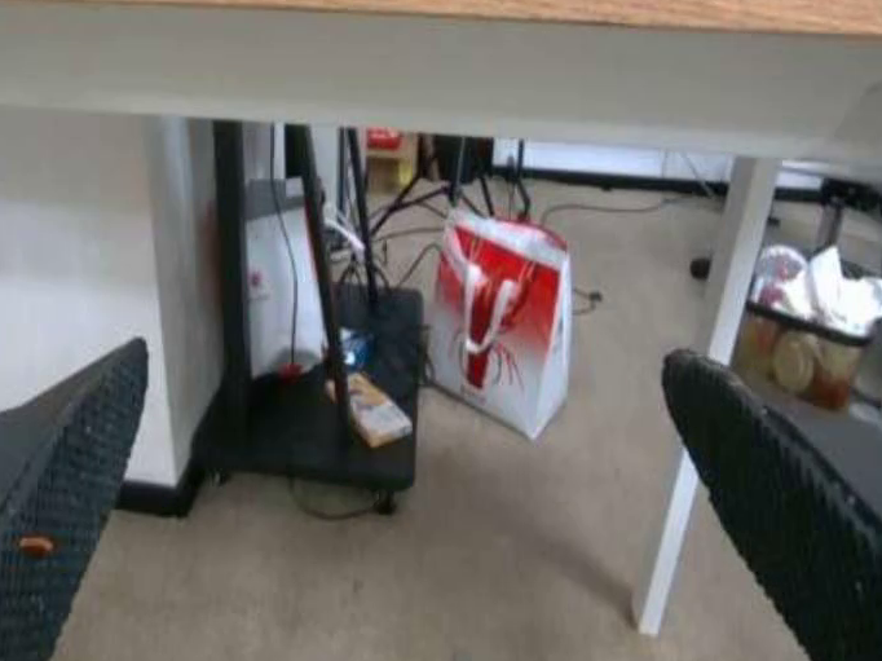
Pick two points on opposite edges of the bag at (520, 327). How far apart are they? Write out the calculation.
Real size ≈ 31.5 cm
Edges: (431, 316), (570, 334)
Size in the image = sqrt((570 - 431)^2 + (334 - 316)^2) = 140 px
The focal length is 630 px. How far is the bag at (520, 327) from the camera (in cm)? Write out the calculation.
Depth = focal length * real size / size in the image = 630 * 31.5 / 140 = 141.8 cm
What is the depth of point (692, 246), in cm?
215.4
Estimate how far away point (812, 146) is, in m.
0.272
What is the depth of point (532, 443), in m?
1.340
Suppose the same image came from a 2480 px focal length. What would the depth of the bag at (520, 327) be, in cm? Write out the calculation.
Depth = focal length * real size / size in the image = 2480 * 31.5 / 140 = 558.0 cm
